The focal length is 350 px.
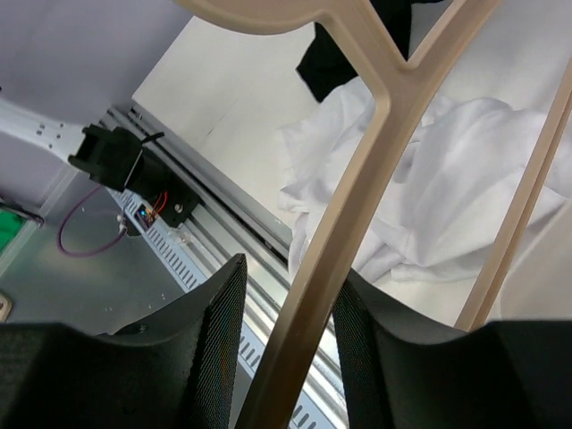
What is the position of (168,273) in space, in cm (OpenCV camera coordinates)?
(-19.0, 8.7, 54.8)

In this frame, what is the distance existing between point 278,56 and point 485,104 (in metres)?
0.362

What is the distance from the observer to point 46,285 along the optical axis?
68.6cm

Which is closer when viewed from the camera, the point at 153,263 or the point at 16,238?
the point at 153,263

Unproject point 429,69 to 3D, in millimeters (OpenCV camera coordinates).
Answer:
(47, -50, 117)

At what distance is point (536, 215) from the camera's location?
0.855ft

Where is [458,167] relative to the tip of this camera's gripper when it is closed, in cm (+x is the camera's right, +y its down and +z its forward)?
(16.9, -6.9, 19.4)

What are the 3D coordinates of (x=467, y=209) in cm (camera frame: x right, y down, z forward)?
(15.8, -0.8, 30.9)

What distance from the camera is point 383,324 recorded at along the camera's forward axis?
0.254 feet

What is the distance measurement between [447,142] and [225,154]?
34.9 cm

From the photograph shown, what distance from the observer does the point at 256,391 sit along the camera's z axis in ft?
0.319

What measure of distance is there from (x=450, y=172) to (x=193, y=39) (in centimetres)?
61.5

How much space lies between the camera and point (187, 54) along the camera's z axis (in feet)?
2.350

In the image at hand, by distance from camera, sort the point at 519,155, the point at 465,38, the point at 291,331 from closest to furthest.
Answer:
the point at 291,331, the point at 465,38, the point at 519,155

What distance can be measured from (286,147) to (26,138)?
0.375m

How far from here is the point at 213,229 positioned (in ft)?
1.754

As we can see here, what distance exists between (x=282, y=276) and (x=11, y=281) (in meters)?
0.664

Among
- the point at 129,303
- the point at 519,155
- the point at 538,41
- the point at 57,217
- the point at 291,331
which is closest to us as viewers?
the point at 291,331

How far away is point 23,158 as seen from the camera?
0.718 metres

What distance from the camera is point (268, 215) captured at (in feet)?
1.636

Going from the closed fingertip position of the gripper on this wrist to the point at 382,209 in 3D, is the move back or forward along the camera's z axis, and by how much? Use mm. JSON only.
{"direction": "forward", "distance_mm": 179}

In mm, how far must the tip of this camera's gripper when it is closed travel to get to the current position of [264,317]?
314

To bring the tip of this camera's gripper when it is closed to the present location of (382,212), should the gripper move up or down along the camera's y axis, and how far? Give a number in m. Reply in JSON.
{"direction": "up", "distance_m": 0.025}

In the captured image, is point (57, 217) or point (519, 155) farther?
point (57, 217)

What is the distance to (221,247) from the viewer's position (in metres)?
0.518

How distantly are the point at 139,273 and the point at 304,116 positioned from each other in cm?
36.7
